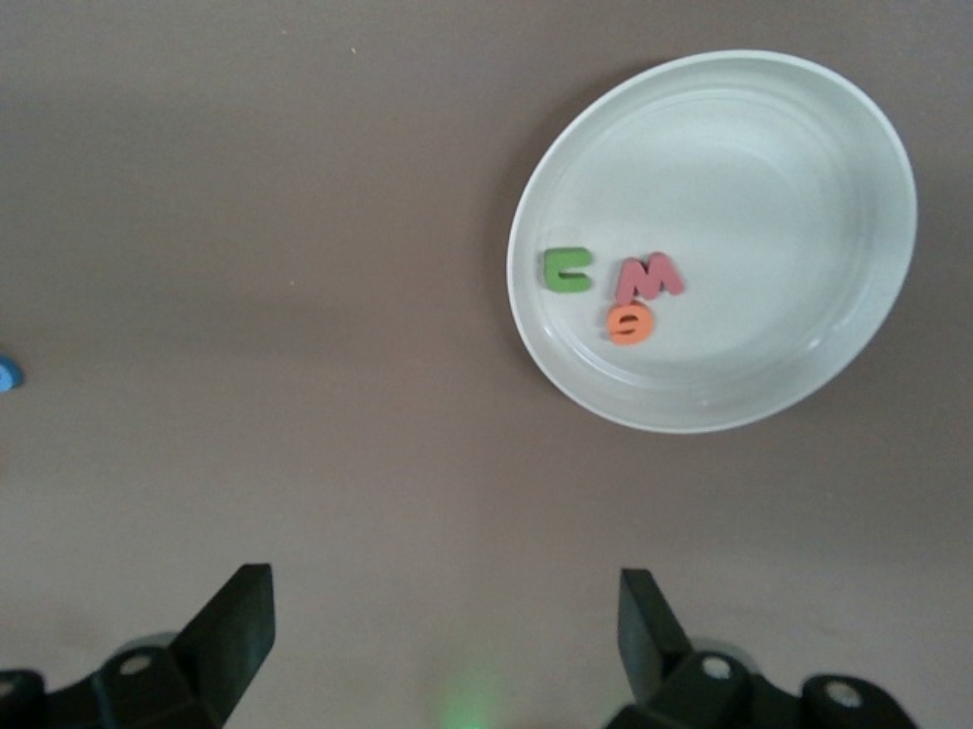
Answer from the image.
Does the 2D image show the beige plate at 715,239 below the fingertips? No.
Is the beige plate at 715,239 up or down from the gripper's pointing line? In the gripper's own frame, the vertical direction toward the beige plate at 715,239 is up.
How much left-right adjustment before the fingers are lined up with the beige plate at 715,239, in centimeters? For the beige plate at 715,239: 13.0 centimeters to the right.
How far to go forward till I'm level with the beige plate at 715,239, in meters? The beige plate at 715,239: 0.157 meters.
